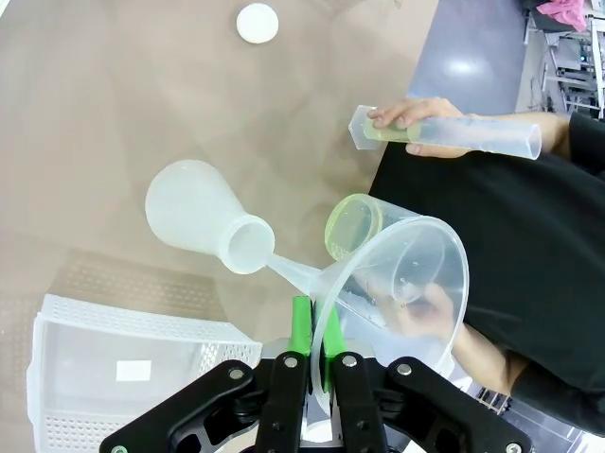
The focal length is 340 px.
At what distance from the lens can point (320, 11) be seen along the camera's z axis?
424 mm

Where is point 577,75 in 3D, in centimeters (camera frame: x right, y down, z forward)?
(342.8, -191.0, 297.6)

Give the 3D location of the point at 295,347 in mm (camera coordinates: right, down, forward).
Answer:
(-2, 42, 114)

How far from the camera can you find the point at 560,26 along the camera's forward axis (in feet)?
6.573

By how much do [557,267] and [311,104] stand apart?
42.5 cm

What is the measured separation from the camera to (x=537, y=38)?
279.5 cm

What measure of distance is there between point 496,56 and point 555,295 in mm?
2762

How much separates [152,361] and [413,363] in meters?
0.427

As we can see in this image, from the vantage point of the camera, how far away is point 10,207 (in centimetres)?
26.9

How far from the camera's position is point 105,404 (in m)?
0.385

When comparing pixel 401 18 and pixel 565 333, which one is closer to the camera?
pixel 565 333

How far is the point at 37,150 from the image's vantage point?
0.901 feet

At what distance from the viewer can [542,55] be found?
2968 mm

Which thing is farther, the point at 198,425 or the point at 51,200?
the point at 51,200

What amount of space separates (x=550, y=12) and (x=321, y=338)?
3.338 metres

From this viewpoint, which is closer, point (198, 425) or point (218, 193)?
point (198, 425)

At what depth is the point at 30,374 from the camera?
11.37 inches
